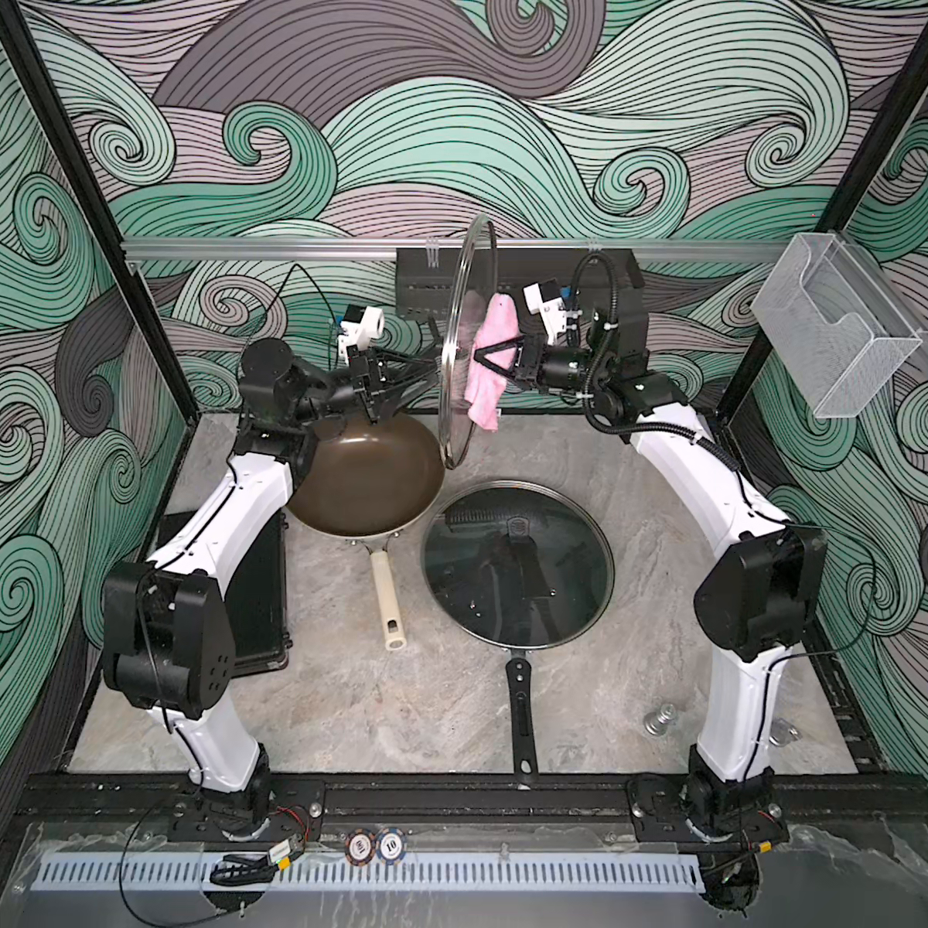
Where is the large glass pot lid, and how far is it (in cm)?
(508, 562), 88.3 cm
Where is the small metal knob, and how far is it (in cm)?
(656, 723), 80.7 cm
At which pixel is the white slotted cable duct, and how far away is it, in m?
(49, 873), 0.711 m
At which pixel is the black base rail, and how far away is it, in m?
(766, 804), 0.686 m
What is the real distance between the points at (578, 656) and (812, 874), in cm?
37.1
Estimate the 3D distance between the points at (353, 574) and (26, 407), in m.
0.55
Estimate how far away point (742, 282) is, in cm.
104.4
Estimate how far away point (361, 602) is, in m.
0.95
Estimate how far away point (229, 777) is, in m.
0.61
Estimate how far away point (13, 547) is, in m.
0.77
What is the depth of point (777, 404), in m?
1.11
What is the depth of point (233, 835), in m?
0.72
